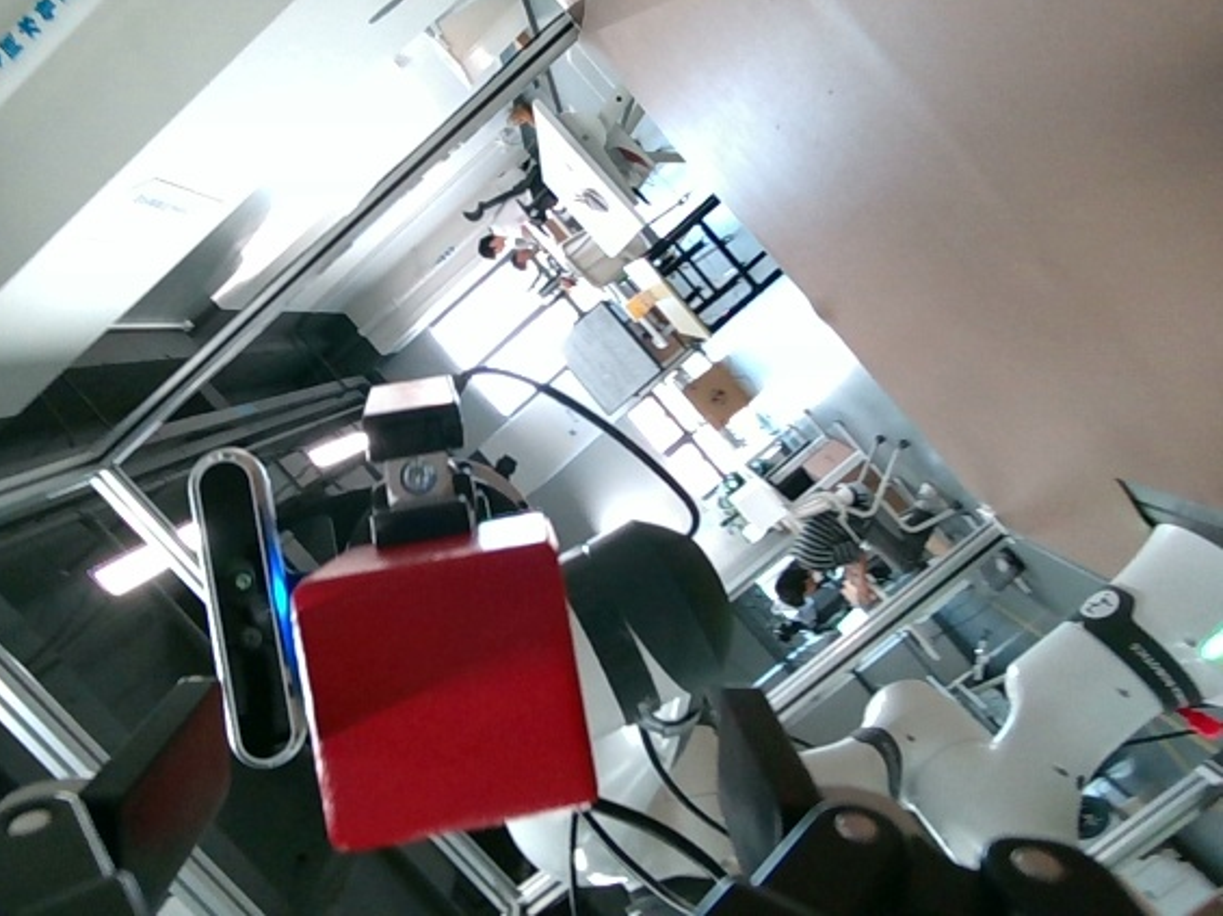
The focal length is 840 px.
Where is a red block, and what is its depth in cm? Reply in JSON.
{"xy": [440, 672], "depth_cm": 16.6}
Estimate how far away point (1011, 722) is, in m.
0.81
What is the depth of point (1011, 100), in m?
0.59
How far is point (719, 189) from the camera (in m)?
1.46
